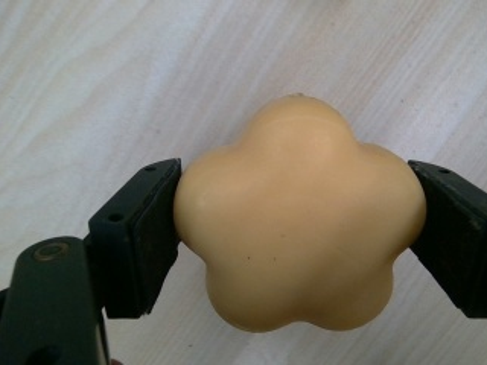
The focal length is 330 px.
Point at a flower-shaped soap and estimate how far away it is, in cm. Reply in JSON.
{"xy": [300, 203], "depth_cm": 6.9}
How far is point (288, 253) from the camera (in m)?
0.070
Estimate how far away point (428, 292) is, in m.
0.152
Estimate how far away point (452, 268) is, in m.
0.078
